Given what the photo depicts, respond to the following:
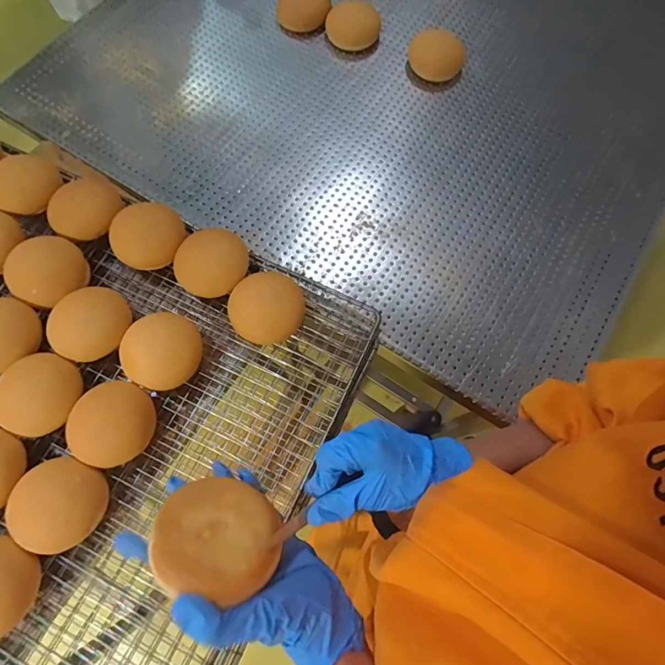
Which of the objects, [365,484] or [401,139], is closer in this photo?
[365,484]

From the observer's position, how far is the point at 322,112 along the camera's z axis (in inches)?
29.55

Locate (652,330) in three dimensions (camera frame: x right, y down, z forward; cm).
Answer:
(108.8, -0.8, 142.3)

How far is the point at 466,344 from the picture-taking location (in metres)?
0.588

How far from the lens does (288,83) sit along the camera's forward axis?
77.2 cm

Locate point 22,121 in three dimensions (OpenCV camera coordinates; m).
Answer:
(-0.524, -0.357, 0.708)

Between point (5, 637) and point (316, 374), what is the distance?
44.4cm

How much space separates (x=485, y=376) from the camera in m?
0.570

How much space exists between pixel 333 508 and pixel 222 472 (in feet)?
0.349

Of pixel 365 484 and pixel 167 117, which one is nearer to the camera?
pixel 365 484

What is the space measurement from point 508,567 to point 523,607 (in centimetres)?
1.8

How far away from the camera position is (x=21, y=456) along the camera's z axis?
489mm

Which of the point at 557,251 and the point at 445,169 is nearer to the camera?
the point at 557,251

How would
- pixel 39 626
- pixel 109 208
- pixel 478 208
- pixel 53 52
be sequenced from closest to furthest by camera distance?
1. pixel 39 626
2. pixel 109 208
3. pixel 478 208
4. pixel 53 52

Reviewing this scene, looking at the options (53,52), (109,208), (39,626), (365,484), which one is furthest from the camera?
(53,52)

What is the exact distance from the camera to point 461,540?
9.20 inches

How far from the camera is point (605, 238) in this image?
64.7 cm

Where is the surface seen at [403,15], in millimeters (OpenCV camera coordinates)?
(141, -633, 835)

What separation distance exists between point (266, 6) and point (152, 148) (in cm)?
39.8

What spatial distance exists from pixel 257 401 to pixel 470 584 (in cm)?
37.1

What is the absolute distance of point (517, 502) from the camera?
0.233 metres

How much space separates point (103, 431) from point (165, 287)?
0.690 feet

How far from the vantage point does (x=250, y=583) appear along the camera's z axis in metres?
0.297
